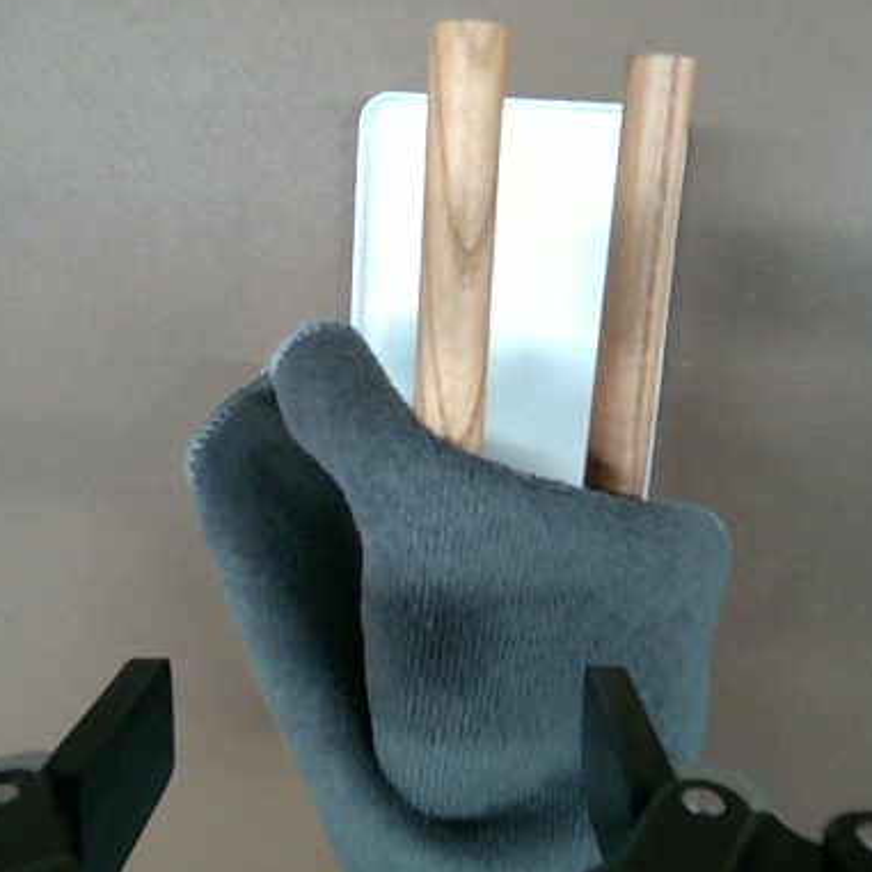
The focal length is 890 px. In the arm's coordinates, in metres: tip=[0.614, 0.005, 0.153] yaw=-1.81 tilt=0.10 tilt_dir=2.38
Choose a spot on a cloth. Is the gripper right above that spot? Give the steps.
Cloth: at (472, 614)
Going straight down, the gripper lands at: (387, 680)
Error right in the image: about 0.018 m
Error up in the image: about 0.015 m
Image right, in the arm's axes = (cos(yaw), sin(yaw)) = (cos(-1.81), sin(-1.81)) = (-0.237, -0.972)
Image up, in the arm's axes = (-sin(yaw), cos(yaw)) = (0.972, -0.237)
Move = error right * image right + error up * image up = 0.018 * (-0.237, -0.972) + 0.015 * (0.972, -0.237) = (0.010, -0.021) m
Goal = tip + move = (0.614, 0.005) + (0.010, -0.021) = (0.624, -0.016) m
Distance to move = sqrt(0.010^2 + (-0.021)^2) = 0.023 m
Lined up (within 0.02 m)? 0.023 >= 0.02, so no
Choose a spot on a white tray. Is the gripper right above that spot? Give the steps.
White tray: at (555, 246)
Going straight down, the gripper lands at: (387, 680)
Error right in the image: about 0.046 m
Error up in the image: about 0.086 m
Image right, in the arm's axes = (cos(yaw), sin(yaw)) = (cos(-1.81), sin(-1.81)) = (-0.237, -0.972)
Image up, in the arm's axes = (-sin(yaw), cos(yaw)) = (0.972, -0.237)
Move = error right * image right + error up * image up = 0.046 * (-0.237, -0.972) + 0.086 * (0.972, -0.237) = (0.073, -0.065) m
Goal = tip + move = (0.614, 0.005) + (0.073, -0.065) = (0.687, -0.060) m
Distance to move = sqrt(0.073^2 + (-0.065)^2) = 0.098 m
Lined up (within 0.02 m)? 0.098 >= 0.02, so no
